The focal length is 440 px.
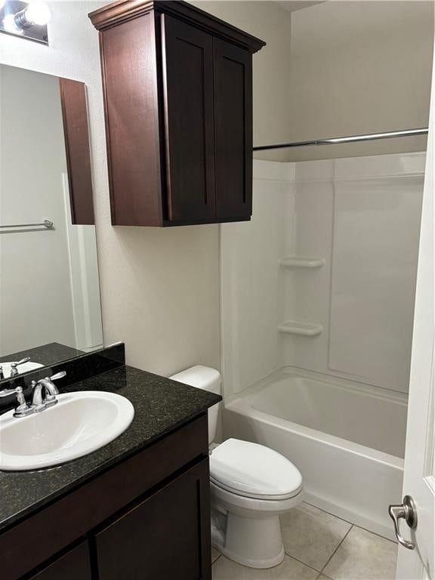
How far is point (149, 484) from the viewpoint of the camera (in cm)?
134

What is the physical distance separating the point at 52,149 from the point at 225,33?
809 mm

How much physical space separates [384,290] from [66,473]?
2.09 m

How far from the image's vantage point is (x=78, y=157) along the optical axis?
1.65 m

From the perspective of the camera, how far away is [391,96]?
2553mm

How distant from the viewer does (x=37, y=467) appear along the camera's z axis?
1.15 m

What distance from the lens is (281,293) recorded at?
2953mm

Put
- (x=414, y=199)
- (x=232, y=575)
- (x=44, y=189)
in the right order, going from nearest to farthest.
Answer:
(x=44, y=189)
(x=232, y=575)
(x=414, y=199)

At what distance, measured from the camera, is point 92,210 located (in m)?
1.72

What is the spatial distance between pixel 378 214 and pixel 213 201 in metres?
1.23

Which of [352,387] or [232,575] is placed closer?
[232,575]

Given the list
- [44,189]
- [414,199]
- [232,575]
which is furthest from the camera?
[414,199]

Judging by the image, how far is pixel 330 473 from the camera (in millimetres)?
2180

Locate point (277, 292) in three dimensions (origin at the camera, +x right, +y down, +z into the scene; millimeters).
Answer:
(396, 17, 2912)

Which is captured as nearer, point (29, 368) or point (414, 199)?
point (29, 368)

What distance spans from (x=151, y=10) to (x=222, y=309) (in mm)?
1450

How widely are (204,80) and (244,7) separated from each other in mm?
1015

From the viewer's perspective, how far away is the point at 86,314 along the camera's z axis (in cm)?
176

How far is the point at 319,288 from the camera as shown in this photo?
289 centimetres

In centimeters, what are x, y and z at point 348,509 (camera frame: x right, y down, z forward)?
(64, 107, 215)

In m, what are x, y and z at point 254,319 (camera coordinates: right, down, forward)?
(0.23, 0.18, 2.72)

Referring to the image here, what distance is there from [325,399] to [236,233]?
4.11 feet

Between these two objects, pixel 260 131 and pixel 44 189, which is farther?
pixel 260 131
